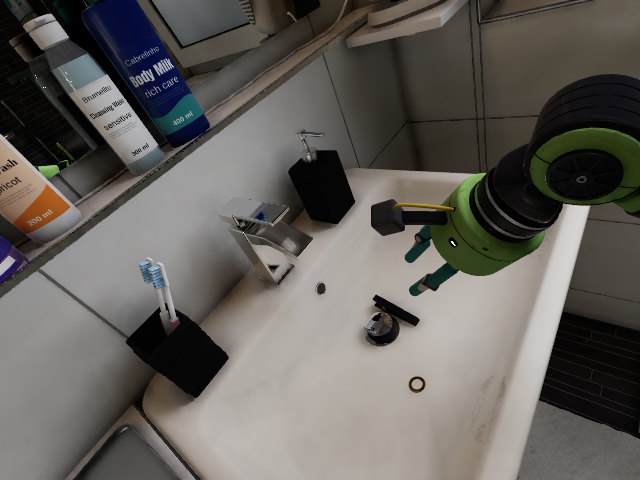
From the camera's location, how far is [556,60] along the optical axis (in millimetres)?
699

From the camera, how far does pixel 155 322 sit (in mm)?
463

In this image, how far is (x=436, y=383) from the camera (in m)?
0.461

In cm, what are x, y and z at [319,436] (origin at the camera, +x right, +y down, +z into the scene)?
(-0.1, 26.3, 45.0)

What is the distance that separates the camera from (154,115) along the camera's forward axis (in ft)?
1.584

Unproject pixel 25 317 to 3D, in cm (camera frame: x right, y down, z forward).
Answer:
(-34.0, 8.9, 38.8)

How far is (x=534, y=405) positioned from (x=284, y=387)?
33.8cm

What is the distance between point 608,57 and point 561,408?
91.6 centimetres

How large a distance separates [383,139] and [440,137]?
193 mm

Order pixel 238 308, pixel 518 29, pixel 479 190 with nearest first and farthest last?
pixel 479 190, pixel 238 308, pixel 518 29

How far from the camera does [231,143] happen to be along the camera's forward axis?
55.4 centimetres

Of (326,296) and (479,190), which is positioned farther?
(326,296)

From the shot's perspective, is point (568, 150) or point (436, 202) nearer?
point (568, 150)

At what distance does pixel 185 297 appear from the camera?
0.539 m

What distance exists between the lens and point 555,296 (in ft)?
1.283

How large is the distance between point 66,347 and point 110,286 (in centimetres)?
8.7

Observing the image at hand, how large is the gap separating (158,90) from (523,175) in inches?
18.28

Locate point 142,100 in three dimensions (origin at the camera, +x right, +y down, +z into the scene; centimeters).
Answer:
(-24.8, -19.5, 47.0)

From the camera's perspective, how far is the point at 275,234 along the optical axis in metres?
0.474

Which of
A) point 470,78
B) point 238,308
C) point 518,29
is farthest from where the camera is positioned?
point 470,78

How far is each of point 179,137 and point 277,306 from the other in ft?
0.981

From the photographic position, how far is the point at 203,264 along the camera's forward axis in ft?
1.816

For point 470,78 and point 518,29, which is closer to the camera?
point 518,29
